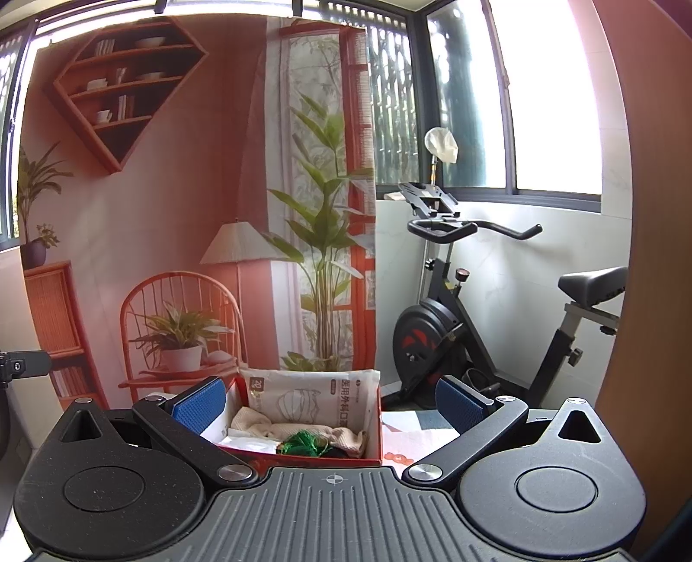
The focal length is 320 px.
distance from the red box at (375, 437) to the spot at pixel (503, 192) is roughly 1322 millimeters
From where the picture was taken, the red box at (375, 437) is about 522 millimeters away.
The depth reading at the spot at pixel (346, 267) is 1182 millimeters.
